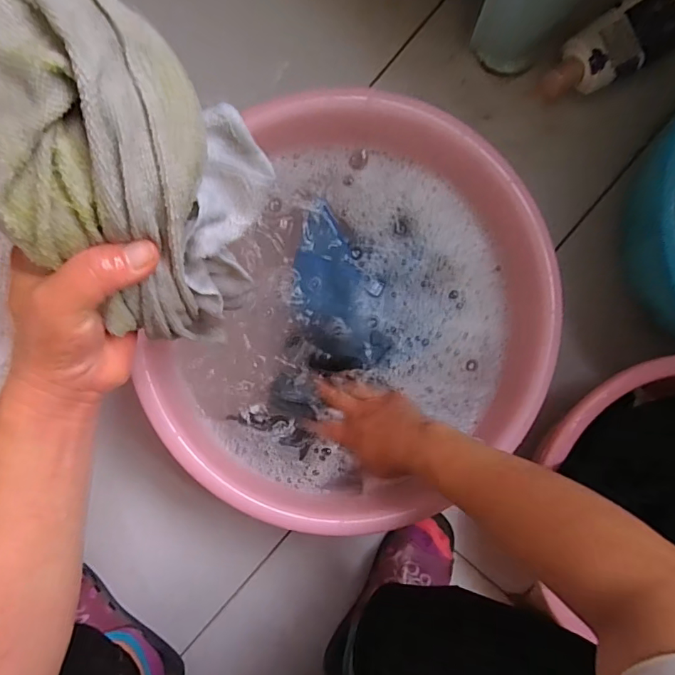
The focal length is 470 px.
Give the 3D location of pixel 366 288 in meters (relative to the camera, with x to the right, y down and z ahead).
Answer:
(0.027, -0.047, 0.500)

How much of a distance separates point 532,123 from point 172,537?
671 millimetres

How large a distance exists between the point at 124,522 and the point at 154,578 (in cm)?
8.1

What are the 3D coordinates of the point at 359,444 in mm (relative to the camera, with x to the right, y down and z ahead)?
(21, 108, 457)

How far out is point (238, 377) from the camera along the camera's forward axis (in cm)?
48.4

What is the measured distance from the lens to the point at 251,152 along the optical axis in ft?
0.819

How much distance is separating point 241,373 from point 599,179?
50.1 cm

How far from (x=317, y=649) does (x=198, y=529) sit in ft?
0.723

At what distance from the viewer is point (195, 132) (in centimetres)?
21.8

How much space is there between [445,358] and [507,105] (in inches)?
12.89

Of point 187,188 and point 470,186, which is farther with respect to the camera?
point 470,186

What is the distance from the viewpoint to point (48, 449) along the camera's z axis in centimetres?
24.0

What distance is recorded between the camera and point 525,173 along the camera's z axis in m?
0.622

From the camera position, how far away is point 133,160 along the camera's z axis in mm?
200

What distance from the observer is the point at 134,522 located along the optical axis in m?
0.535

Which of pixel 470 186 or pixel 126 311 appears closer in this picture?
pixel 126 311

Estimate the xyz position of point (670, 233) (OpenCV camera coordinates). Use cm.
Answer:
(32.4, -9.7, 51.3)

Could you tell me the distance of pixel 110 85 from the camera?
0.189 meters

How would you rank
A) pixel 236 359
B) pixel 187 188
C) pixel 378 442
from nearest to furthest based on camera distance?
pixel 187 188 → pixel 378 442 → pixel 236 359

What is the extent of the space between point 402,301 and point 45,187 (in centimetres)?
36.3

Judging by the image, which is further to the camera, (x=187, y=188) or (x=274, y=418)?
(x=274, y=418)

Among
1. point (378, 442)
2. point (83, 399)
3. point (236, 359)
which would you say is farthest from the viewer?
point (236, 359)

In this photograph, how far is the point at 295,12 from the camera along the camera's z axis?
586 millimetres
